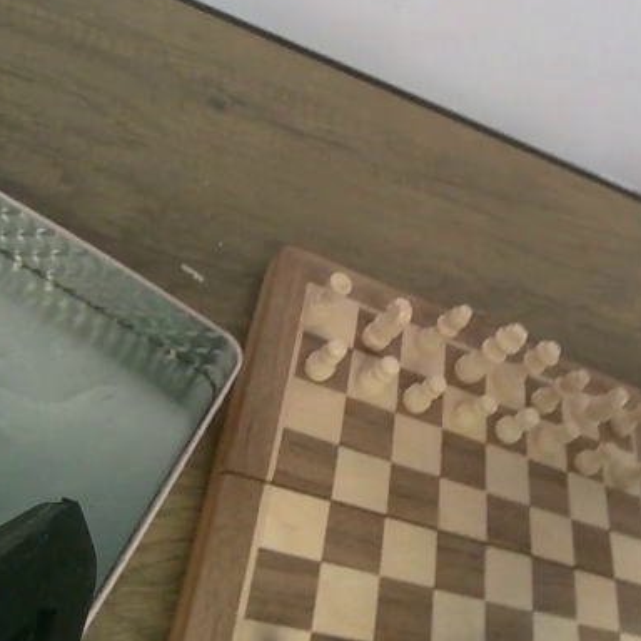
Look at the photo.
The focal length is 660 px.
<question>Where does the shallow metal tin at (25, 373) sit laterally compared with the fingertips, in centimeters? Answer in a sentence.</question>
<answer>The lateral shift required before the jaws line up with the shallow metal tin at (25, 373) is 17.2 centimeters left.</answer>
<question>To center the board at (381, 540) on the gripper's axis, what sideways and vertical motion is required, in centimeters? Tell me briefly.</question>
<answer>It's 0.5 centimeters left and 17.5 centimeters down.</answer>
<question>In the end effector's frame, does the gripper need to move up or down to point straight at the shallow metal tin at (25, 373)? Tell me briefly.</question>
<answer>You'd move down.</answer>
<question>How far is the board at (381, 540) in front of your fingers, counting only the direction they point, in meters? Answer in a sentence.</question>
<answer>In the gripper's forward direction, the gap from the tips to the board at (381, 540) measures 0.174 meters.</answer>
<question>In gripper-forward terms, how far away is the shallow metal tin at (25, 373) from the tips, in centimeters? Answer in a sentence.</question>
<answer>The approach-axis offset between the TCP and the shallow metal tin at (25, 373) is 19.1 centimeters.</answer>
